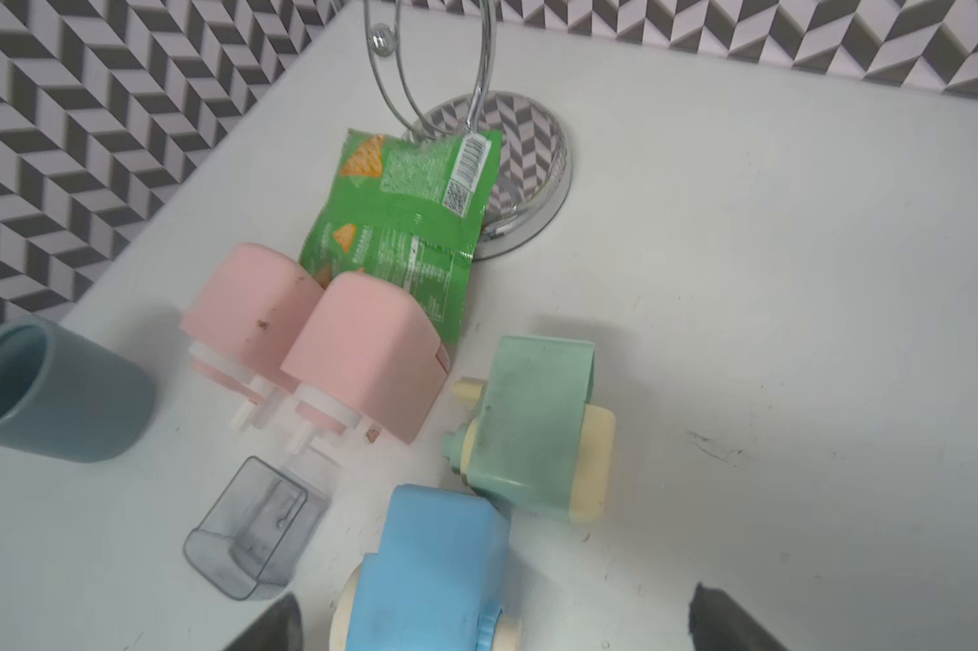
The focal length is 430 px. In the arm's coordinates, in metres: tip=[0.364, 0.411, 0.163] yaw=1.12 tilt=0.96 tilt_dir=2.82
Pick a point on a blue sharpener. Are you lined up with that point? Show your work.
Blue sharpener: at (428, 594)
Spot straight below the gripper: (523, 609)
Error right in the picture ≈ -0.037 m
Error up in the picture ≈ 0.005 m
Picture right, in the arm's axes = (cos(yaw), sin(yaw)) = (cos(1.12), sin(1.12)) = (0.436, 0.900)
Picture up, in the arm's axes = (-sin(yaw), cos(yaw)) = (-0.900, 0.436)
Move = error right × picture right + error up × picture up = -0.037 × (0.436, 0.900) + 0.005 × (-0.900, 0.436) = (-0.021, -0.031) m
Goal = tip + move = (0.364, 0.411) + (-0.021, -0.031) = (0.343, 0.380) m
Distance to move = √((-0.021)² + (-0.031)²) = 0.037 m
Lined up (within 0.02 m)? 0.037 ≥ 0.02, so no
